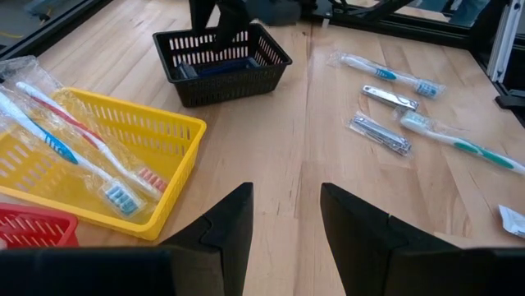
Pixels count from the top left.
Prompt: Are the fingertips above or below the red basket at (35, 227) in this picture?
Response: In the picture, the fingertips are above the red basket at (35, 227).

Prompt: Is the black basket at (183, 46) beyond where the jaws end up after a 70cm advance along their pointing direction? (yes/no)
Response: No

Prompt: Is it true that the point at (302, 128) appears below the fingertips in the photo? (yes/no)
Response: No.

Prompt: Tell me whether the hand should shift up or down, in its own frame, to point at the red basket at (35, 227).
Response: For pointing at the red basket at (35, 227), the required vertical shift in the gripper's own frame is down.

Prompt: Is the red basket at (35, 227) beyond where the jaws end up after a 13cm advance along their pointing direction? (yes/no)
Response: No

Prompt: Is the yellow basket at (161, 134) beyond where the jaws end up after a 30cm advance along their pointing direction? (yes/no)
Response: No

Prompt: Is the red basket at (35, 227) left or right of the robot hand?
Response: Hmm, left.

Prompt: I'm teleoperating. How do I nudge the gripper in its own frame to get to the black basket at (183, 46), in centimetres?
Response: In gripper coordinates, the offset from the fingertips to the black basket at (183, 46) is 12.5cm to the left, 6.6cm up and 30.0cm forward.

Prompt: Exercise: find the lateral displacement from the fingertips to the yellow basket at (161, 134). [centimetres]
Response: For the yellow basket at (161, 134): 11.5cm to the left.

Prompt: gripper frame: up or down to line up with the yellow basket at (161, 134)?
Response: In the gripper's frame, the vertical direction toward the yellow basket at (161, 134) is down.

